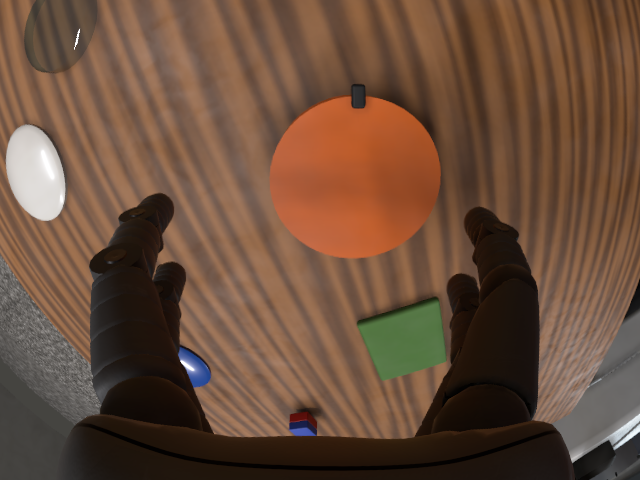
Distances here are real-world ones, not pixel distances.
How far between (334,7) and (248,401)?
1.580 ft

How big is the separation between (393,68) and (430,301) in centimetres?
22.0

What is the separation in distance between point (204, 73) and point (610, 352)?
205.3 cm

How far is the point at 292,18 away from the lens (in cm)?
16.9

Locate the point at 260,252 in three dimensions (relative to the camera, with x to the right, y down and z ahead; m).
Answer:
(-0.053, 0.011, 0.266)

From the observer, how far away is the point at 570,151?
0.212 meters

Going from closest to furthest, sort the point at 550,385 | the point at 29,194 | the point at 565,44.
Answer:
1. the point at 565,44
2. the point at 29,194
3. the point at 550,385

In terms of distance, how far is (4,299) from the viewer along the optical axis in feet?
5.006

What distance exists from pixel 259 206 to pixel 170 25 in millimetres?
165

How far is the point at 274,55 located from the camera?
183mm

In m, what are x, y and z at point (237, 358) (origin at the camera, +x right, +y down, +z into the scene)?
(-0.102, 0.147, 0.344)

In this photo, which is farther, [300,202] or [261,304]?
[261,304]

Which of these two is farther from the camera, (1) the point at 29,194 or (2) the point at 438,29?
(1) the point at 29,194

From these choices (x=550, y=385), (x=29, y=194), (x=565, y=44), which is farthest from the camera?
(x=550, y=385)

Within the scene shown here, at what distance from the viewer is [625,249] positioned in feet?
0.893

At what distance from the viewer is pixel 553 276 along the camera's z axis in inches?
11.37

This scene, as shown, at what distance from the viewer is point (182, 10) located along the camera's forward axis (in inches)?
6.29

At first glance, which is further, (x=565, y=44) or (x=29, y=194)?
(x=29, y=194)

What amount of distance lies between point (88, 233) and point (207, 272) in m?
0.142

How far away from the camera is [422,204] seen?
18.9 centimetres

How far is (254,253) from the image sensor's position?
0.266m

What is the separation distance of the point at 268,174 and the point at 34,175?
257 millimetres

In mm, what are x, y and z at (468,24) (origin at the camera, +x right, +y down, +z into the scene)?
(111, -161, 166)
